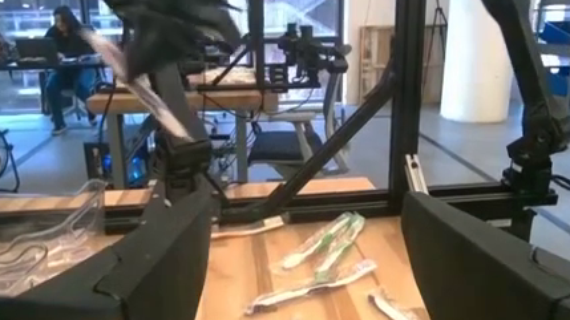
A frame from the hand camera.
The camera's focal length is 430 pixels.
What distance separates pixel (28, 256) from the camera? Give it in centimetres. 56.4
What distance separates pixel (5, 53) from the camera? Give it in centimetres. 357.4
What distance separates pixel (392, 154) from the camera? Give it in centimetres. 70.7
